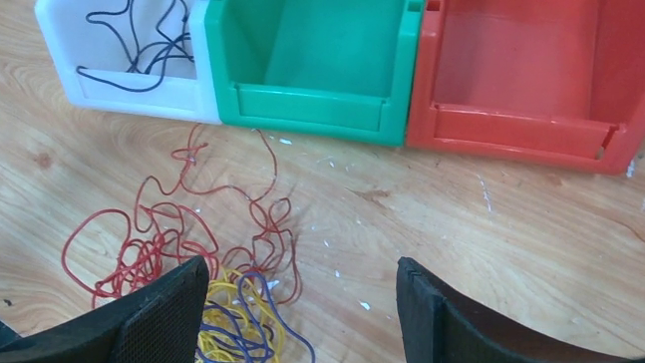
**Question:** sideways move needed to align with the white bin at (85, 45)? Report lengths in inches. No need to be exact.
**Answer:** About 6 inches left, I think.

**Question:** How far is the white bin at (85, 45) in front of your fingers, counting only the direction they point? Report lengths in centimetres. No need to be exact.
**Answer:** Around 21 centimetres forward.

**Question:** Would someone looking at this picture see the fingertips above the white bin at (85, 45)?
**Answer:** No.

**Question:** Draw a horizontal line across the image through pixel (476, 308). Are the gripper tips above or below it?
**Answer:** The gripper tips appear above pixel (476, 308) in the image.

